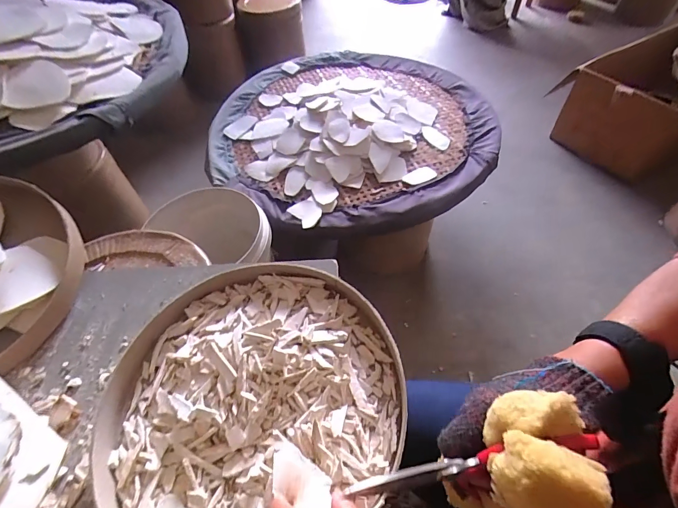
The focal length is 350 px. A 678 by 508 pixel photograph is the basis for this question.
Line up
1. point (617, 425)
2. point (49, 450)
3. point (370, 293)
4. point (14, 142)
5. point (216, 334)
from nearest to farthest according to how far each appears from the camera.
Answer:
point (49, 450)
point (617, 425)
point (216, 334)
point (14, 142)
point (370, 293)

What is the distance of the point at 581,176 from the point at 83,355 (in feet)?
4.658

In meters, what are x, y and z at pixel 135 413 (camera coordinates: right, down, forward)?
(-0.219, 0.172, 0.381)

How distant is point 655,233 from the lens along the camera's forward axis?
1.083 meters

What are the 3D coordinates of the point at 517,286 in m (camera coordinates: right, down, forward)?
(0.532, 0.098, 1.053)

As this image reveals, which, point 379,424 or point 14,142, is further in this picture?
point 14,142

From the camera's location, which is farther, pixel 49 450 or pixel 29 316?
pixel 29 316

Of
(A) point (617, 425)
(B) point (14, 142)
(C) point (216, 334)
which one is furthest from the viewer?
(B) point (14, 142)

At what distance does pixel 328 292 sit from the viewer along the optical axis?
1.459ft

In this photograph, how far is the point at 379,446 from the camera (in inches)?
13.49

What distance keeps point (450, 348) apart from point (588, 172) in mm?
820

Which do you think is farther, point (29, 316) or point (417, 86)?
point (417, 86)

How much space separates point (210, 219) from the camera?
95.1 cm

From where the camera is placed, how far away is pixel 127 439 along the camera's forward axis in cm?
36.3

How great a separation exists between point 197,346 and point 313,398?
5.62 inches

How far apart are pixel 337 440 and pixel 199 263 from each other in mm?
320

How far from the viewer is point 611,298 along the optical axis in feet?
3.267

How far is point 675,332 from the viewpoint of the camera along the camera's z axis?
284 mm

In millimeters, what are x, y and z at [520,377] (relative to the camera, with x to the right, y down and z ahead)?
(154, 105, 300)

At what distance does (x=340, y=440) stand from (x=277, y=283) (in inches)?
7.91

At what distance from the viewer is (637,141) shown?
1168mm

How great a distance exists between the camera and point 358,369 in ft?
1.251

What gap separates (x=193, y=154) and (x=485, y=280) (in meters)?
1.142
